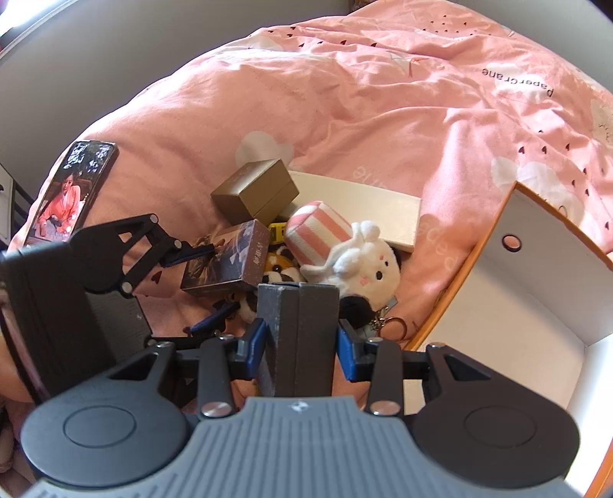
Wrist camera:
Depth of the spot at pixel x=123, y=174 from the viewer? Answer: 23.0 centimetres.
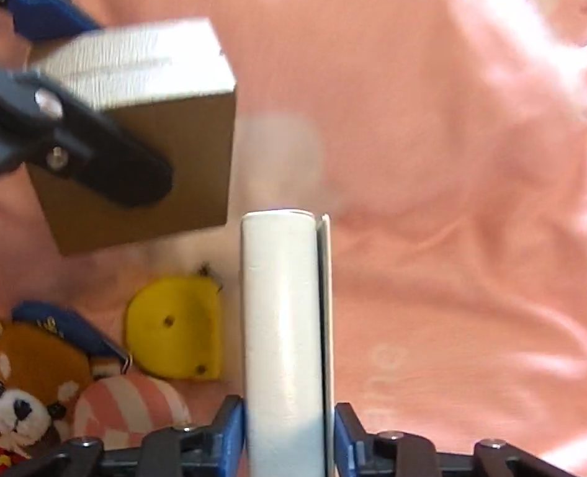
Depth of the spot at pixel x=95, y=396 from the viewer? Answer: 17.0 centimetres.
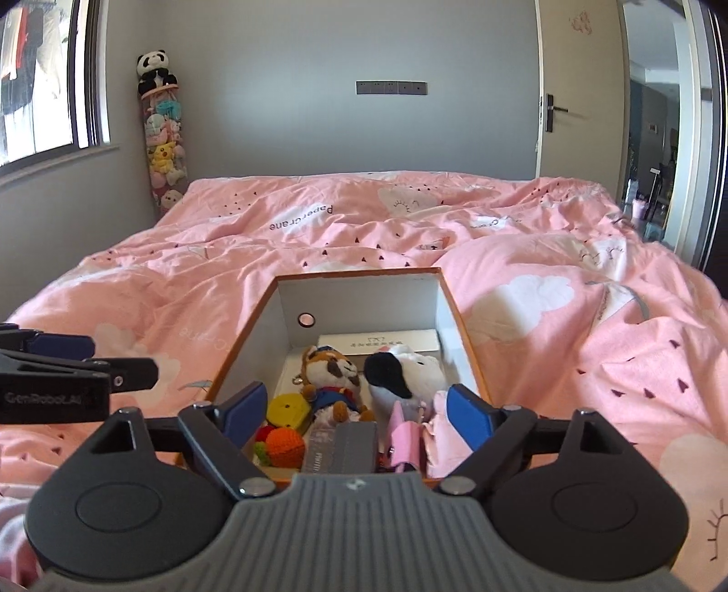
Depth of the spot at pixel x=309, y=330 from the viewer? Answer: 47.3 centimetres.
